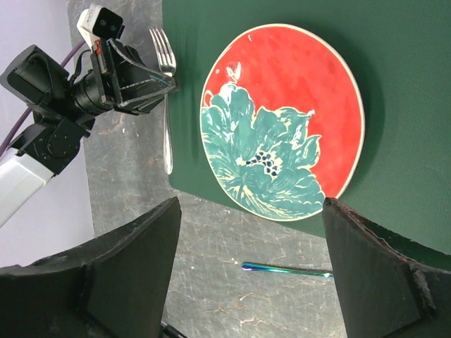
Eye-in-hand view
Q1. How far away along the pointing direction is the placemat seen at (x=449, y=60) from the gripper fingertips?
A1. 14.7 cm

Q2. left or right to line up w/ the placemat?
A2. Right

Q3. How far do I shift left or right to line up with the silver fork?
A3. Left by 13.4 cm

Q4. if the hand moves 20 cm straight ahead, does it still fall short of the silver fork
Answer yes or no.
A4. Yes

